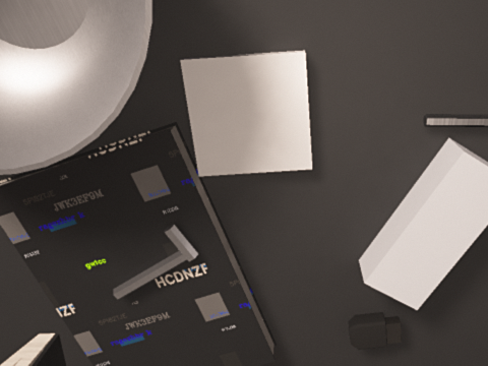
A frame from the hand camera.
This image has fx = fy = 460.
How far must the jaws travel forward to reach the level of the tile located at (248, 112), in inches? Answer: 8.8 in
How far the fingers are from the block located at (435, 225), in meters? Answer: 0.236 m
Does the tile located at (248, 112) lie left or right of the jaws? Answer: left
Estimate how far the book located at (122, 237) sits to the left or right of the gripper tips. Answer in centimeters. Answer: 12.1 cm left
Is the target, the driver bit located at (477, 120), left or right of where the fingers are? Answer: right
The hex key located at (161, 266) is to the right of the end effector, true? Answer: no
